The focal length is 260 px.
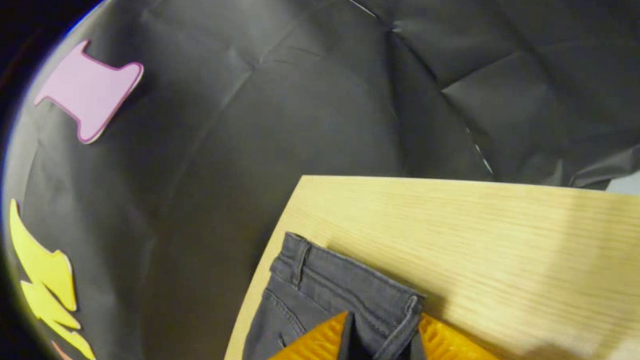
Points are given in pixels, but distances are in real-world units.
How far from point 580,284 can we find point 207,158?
17.61 inches

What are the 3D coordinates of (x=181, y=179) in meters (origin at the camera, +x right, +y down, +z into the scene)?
(-0.222, -0.009, 0.364)

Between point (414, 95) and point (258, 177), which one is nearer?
point (258, 177)

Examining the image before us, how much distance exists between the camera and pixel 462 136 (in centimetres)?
57.6

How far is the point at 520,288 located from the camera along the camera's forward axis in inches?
2.87

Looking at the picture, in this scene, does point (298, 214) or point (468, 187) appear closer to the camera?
point (468, 187)

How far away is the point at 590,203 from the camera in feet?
0.20

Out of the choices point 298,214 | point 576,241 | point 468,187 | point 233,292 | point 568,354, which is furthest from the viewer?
point 233,292

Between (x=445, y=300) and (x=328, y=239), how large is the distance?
155mm

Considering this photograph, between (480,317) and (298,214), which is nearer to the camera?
(480,317)

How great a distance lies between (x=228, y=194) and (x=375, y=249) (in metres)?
0.31

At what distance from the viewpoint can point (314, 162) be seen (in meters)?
0.47

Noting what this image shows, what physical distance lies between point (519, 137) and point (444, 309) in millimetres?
633

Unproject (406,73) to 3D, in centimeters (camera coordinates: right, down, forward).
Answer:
(16.7, -26.3, 47.9)

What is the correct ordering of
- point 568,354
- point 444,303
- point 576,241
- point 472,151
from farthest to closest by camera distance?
point 472,151 > point 444,303 > point 576,241 > point 568,354

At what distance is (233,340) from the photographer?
14.86 inches

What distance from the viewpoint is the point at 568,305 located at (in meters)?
0.05

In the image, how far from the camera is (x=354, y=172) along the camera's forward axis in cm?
47.2

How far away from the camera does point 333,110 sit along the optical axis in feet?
1.47

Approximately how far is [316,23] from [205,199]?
1.304ft

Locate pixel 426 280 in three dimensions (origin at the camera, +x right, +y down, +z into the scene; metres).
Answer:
(0.058, 0.063, 0.121)

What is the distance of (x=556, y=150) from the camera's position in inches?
18.08

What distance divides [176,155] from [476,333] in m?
0.43
